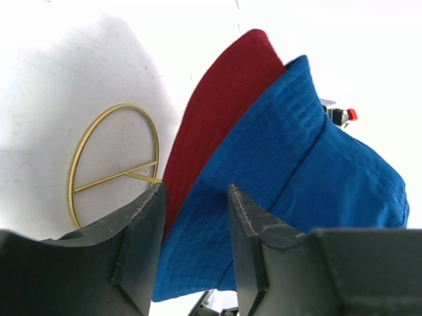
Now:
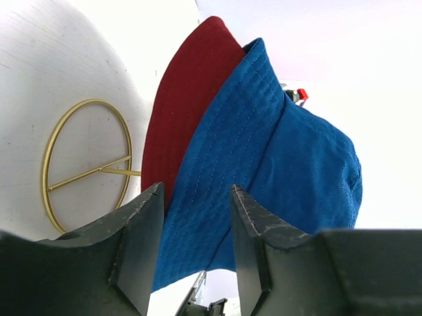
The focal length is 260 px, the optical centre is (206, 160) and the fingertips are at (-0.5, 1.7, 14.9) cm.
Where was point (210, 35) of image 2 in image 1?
[248, 48]
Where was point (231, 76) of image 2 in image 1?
[263, 95]
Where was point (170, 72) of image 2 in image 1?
[203, 84]
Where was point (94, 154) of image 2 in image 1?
[124, 157]
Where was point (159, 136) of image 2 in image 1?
[184, 148]
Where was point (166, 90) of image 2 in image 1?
[197, 102]
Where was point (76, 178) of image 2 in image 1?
[102, 181]
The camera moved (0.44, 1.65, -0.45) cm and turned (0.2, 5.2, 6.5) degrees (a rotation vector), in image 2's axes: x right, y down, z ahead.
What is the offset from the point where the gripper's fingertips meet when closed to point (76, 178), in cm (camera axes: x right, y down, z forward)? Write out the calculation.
Match in image 1: (102, 181)
Lens distortion: small
Without the rotation = (102, 181) rotated by (-0.2, -5.2, -6.5) degrees = (77, 196)
Disparity in y = 196 - 178 = 18 px
Pixels from centre = 196 - 160 = 36 px
Depth = (focal length * move down - pixels from centre * move ahead) / disparity = (260 * 1.65 - 36 * (-0.45)) / 18 = (429 - (-16.2)) / 18 = 445.2 / 18 = 24.7 cm
Right of the camera = (x - centre x) * depth / focal length = (76 - 206) * 24.7 / 260 = -12.3 cm
Down from the camera = (y - centre y) * depth / focal length = (178 - 160) * 24.7 / 260 = 1.7 cm
Offset = (right, down, depth) - fingertips = (-12.3, 1.7, 24.7) - (-0.5, 1.7, 14.9) = (-11.8, 0.0, 9.8) cm
Would closing now pinch that exact spot? no
